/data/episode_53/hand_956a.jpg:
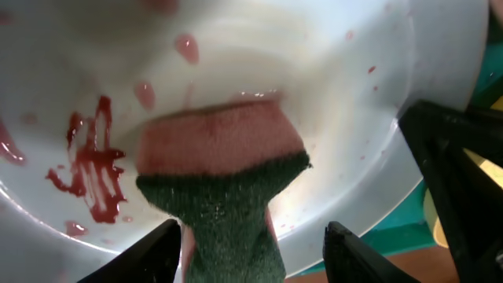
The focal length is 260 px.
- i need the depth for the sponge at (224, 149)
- 8.3 cm
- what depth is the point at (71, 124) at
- 8.2 cm
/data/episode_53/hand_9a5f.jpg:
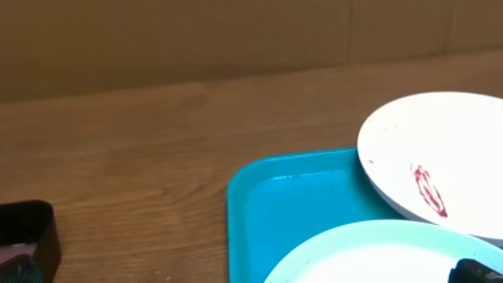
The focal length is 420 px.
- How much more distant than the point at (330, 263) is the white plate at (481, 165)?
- 8.1 cm
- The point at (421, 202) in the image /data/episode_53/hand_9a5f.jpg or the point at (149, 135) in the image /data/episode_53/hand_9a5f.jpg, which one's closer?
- the point at (421, 202) in the image /data/episode_53/hand_9a5f.jpg
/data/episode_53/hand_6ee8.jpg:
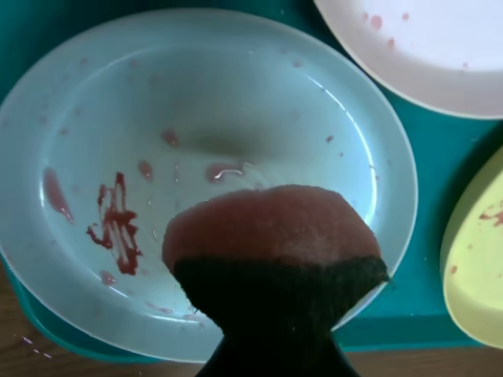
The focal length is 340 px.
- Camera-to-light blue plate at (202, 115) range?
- 14.5 cm
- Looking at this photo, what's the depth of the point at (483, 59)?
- 13.4 cm
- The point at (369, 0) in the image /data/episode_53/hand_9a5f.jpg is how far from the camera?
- 56.0 cm
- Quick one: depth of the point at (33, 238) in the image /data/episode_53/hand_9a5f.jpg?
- 34.3 cm
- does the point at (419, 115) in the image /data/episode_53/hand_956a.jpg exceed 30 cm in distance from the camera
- nope
